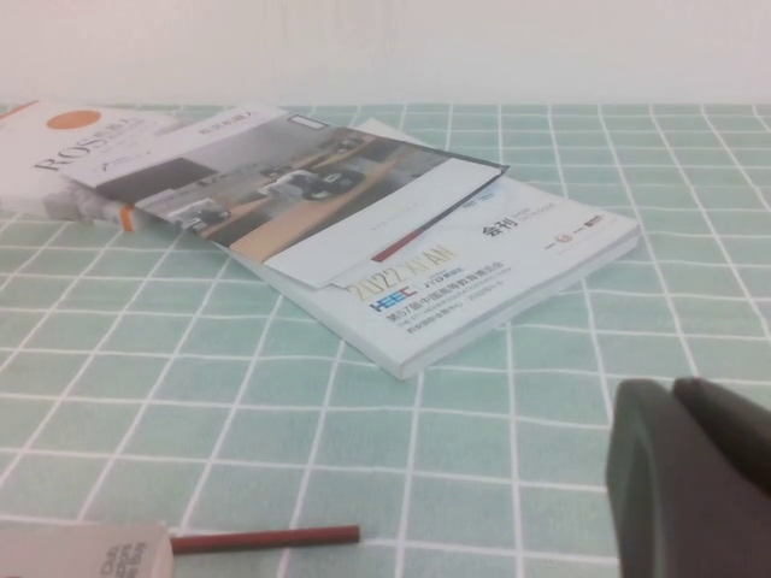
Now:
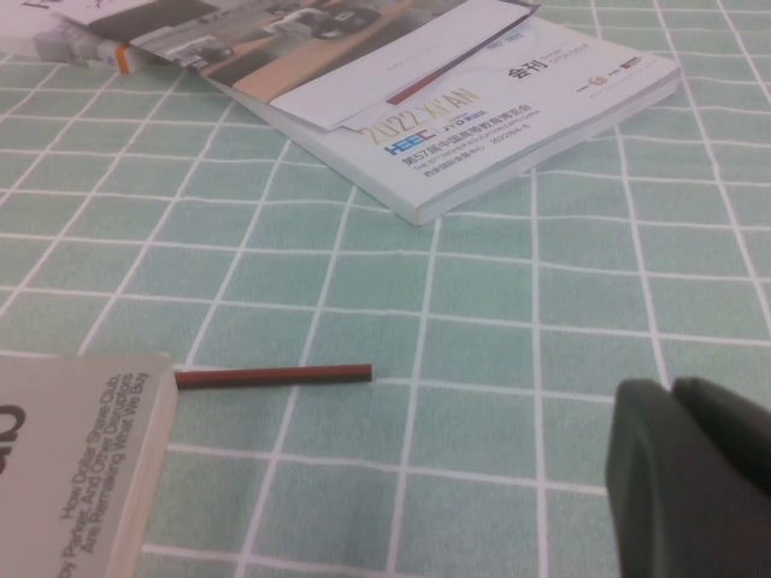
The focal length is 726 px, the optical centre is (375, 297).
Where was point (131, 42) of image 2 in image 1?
[136, 205]
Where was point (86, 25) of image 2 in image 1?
[93, 188]
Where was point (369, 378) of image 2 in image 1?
[357, 540]
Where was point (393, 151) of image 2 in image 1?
[378, 307]
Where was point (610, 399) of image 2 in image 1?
[585, 558]
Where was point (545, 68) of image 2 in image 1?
[515, 225]
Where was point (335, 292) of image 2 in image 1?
[324, 449]
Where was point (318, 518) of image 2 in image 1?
out of view
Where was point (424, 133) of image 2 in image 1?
[406, 289]
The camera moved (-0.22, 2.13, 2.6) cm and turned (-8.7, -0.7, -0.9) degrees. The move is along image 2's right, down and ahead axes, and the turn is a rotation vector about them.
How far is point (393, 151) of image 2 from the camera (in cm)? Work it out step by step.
Same point in image 1: (378, 307)
Lens distortion: small
With the camera's turn undone = (378, 307) rotated by (8.7, 0.7, 0.9) degrees = (388, 196)
Shift in y = 196 - 151 = 45 px
Pixels from centre = 196 - 297 = -101 px
Depth = (focal length * move down - pixels from centre * move ahead) / shift = (726 * 2.13 - (-101) * 2.6) / 45 = (1546.38 - (-262.6)) / 45 = 1808.98 / 45 = 40.2 cm
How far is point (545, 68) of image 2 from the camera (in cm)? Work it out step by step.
Same point in image 1: (515, 225)
Lens distortion: small
With the camera's turn undone = (515, 225) rotated by (8.7, 0.7, 0.9) degrees = (530, 113)
Shift in y = 113 - 68 = 45 px
Pixels from centre = 113 - 297 = -184 px
Depth = (focal length * move down - pixels from centre * move ahead) / shift = (726 * 2.13 - (-184) * 2.6) / 45 = (1546.38 - (-478.4)) / 45 = 2024.78 / 45 = 45.0 cm
